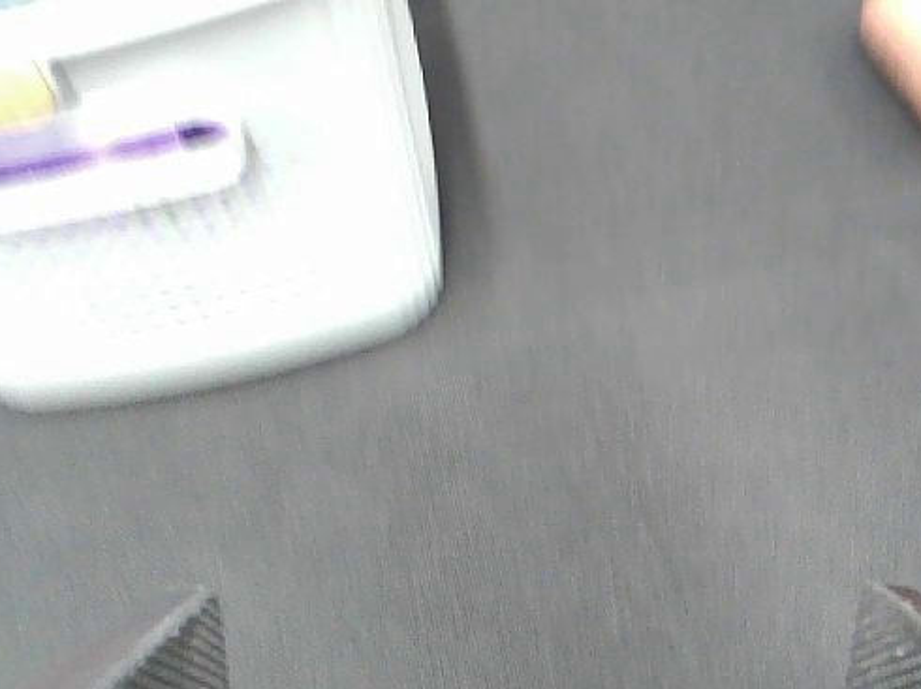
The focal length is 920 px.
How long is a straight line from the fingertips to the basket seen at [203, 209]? 0.292 m
